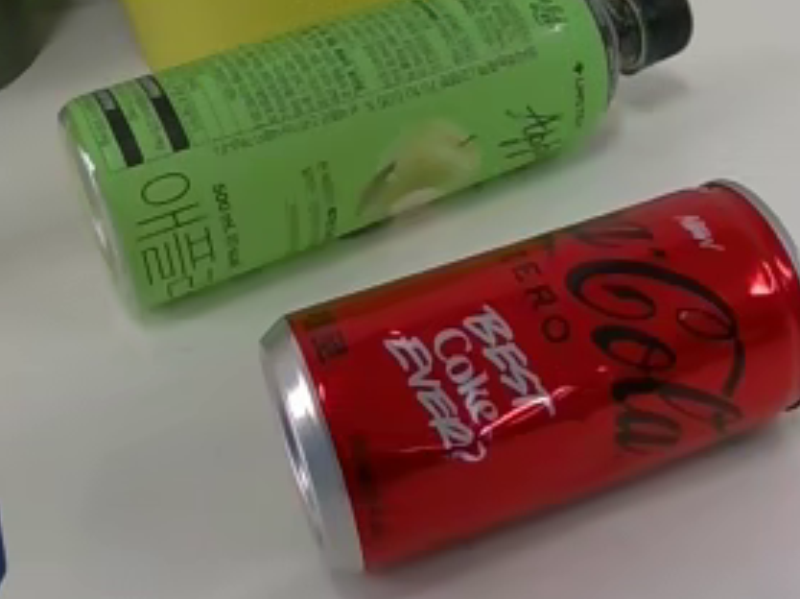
Grasp planning: width of the green bottle, in inches? Roughly is fine.
=> The green bottle: about 2 inches.
Which is farther away in this picture, the green bottle or the red can?
=> That's the green bottle.
